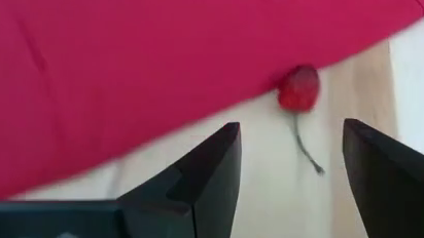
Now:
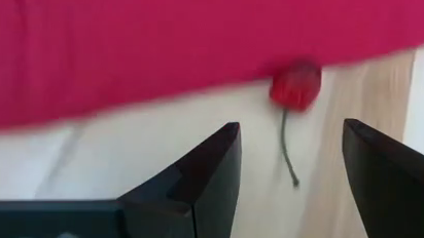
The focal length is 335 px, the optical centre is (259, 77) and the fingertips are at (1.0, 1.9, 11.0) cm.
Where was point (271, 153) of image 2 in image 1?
[291, 152]
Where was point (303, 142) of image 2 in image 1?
[316, 135]
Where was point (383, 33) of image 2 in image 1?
[359, 29]
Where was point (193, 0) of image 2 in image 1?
[192, 35]
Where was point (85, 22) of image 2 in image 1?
[102, 73]
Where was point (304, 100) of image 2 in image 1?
[308, 98]
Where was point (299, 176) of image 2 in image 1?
[321, 166]
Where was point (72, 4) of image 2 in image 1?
[87, 60]
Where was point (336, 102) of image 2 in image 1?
[334, 94]
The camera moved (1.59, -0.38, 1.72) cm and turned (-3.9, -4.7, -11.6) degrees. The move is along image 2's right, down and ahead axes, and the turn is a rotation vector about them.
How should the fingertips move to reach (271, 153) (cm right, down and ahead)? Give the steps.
Same point in image 1: (291, 152)
Lens distortion: small
Without the rotation = (291, 152) rotated by (3.9, 4.7, 11.6) degrees = (305, 137)
Shift in x = 305 - 271 = 34 px
Pixels from centre = 305 - 259 = 46 px
Depth = (focal length × move right - pixels from centre × move ahead) / shift = (335 × 1.59 - 46 × 1.72) / 34 = (532.65 - 79.12) / 34 = 453.53 / 34 = 13.3 cm
Right of the camera = (x - centre x) × depth / focal length = (271 - 259) × 13.3 / 335 = 0.5 cm
Down from the camera = (y - centre y) × depth / focal length = (153 - 77) × 13.3 / 335 = 3.0 cm
From the fingertips = (right, down, depth) - fingertips = (0.5, 3.0, 13.3) - (1.0, 1.9, 11.0) = (-0.5, 1.1, 2.3) cm
Between the fingers? no
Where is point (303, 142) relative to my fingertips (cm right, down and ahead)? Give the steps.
Same point in image 1: (316, 135)
Lens distortion: small
Without the rotation = (316, 135) rotated by (3.9, 4.7, 11.6) degrees = (333, 126)
Shift in x = 333 - 303 = 30 px
Pixels from centre = 333 - 259 = 74 px
Depth = (focal length × move right - pixels from centre × move ahead) / shift = (335 × 1.59 - 74 × 1.72) / 30 = (532.65 - 127.28) / 30 = 405.37 / 30 = 13.5 cm
Right of the camera = (x - centre x) × depth / focal length = (303 - 259) × 13.5 / 335 = 1.8 cm
Down from the camera = (y - centre y) × depth / focal length = (142 - 77) × 13.5 / 335 = 2.6 cm
From the fingertips = (right, down, depth) - fingertips = (1.8, 2.6, 13.5) - (1.0, 1.9, 11.0) = (0.8, 0.7, 2.5) cm
Between the fingers? no
